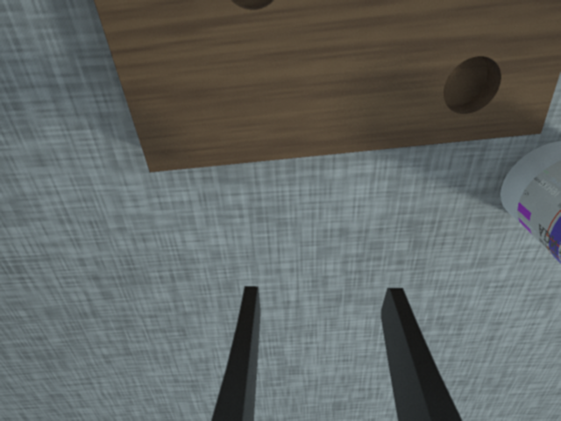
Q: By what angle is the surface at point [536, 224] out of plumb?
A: 0 degrees
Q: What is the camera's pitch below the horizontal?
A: 57 degrees
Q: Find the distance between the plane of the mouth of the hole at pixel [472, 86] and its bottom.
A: 10 mm
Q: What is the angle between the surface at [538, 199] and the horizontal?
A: 90 degrees
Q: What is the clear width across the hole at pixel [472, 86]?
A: 21 mm
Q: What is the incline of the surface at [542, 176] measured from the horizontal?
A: 89 degrees
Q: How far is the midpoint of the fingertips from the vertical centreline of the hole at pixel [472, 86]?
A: 82 mm
